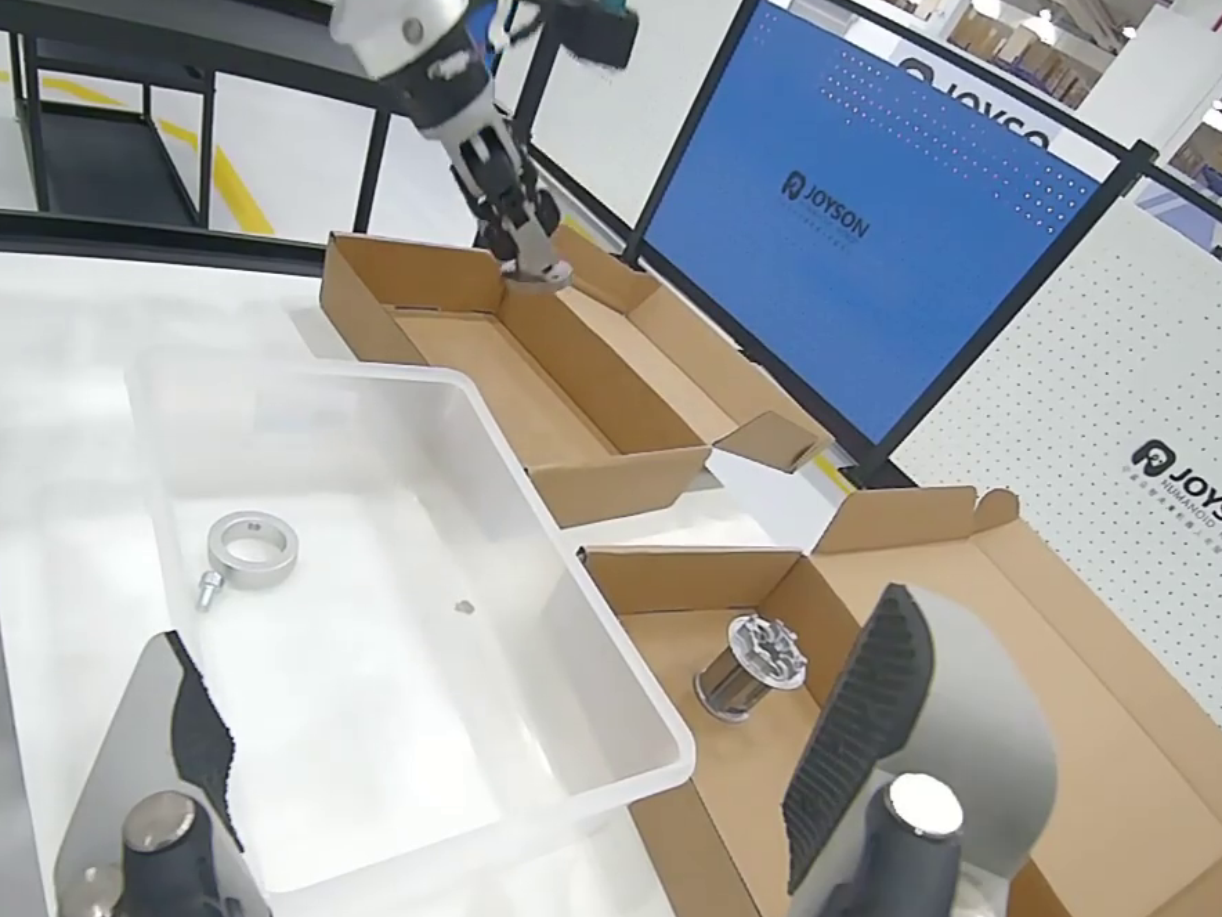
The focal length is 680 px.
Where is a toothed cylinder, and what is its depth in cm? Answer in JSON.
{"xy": [748, 661], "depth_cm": 41.9}
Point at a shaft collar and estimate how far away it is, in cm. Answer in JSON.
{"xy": [252, 552], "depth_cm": 38.9}
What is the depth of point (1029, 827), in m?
0.079
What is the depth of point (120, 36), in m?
0.534
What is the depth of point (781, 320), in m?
2.327
